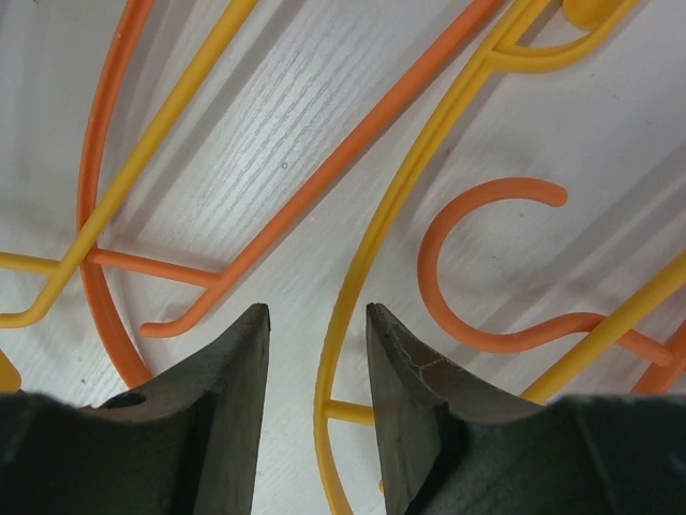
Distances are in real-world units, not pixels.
direct distance the spot at pixel <88, 208>–the spot at pixel <535, 163> = 16.9 cm
3D distance between the spot at pixel <670, 352> and the spot at pixel <16, 256> = 24.6 cm
the spot at pixel <670, 352> distance from viewpoint = 15.5 cm
the spot at pixel <535, 163> depth value = 16.0 cm
sensor-to-spot at pixel <160, 236> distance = 19.5 cm
the spot at pixel <671, 84> ↔ the spot at pixel <602, 336> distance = 8.1 cm
camera-to-spot at pixel <88, 208> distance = 18.0 cm
